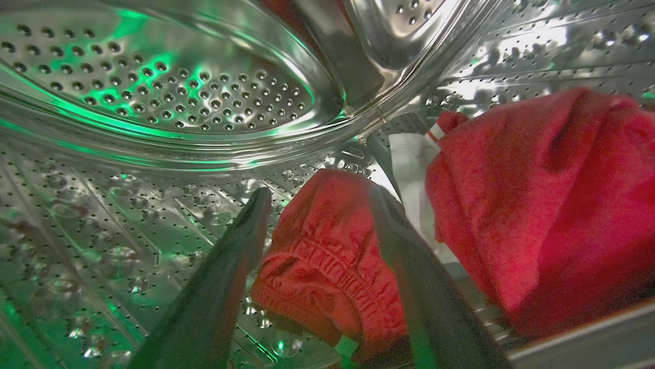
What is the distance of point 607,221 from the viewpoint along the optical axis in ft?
0.400

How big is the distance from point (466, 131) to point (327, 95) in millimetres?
180

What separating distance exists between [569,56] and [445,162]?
17.3 centimetres

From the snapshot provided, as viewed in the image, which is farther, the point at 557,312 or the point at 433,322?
the point at 557,312

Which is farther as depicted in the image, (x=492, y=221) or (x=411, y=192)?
(x=411, y=192)

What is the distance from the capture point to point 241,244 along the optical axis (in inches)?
3.06

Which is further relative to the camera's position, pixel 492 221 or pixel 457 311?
pixel 492 221

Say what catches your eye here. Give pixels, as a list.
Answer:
- washing machine [154, 87]

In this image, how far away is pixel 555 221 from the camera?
138mm

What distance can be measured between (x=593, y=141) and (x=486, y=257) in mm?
88

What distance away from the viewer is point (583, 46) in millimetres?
217

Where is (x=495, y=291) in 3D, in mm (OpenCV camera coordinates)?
(103, 69, 149)

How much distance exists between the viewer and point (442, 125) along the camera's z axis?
234mm

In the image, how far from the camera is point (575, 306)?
116 mm

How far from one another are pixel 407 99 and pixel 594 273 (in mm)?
258

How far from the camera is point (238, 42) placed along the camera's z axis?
0.254m

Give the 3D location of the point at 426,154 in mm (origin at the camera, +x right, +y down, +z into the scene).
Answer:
(94, -22, 234)

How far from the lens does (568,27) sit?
223 mm
